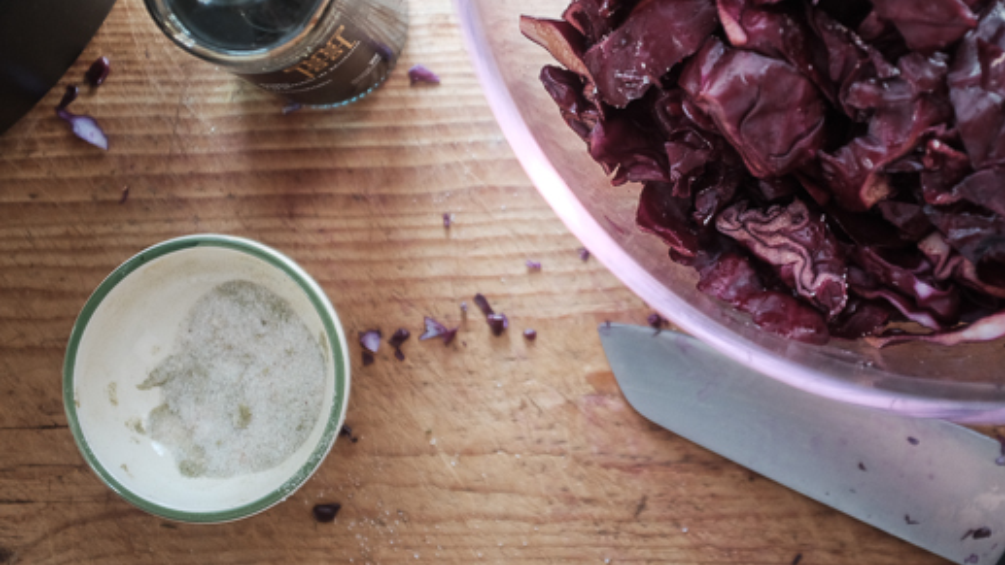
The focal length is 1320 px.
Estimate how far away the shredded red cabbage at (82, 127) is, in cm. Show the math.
Edges: (57, 112), (107, 139)
Actual size ≈ 2.2 cm
Size in the image = √((107 - 57)² + (139 - 112)²) = 57 px
Distance = focal length · actual size / size in the image = 1320 · 2.2 / 57 = 50.9 cm
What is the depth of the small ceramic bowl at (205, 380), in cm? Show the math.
Edges: (205, 234), (205, 523)
Actual size ≈ 10.6 cm
Size in the image = 523 - 234 = 289 px
Distance = focal length · actual size / size in the image = 1320 · 10.6 / 289 = 48.4 cm
